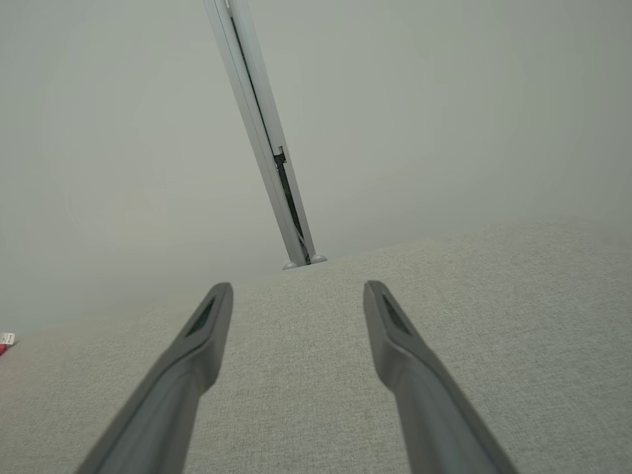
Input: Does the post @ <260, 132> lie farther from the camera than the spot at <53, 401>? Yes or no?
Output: yes
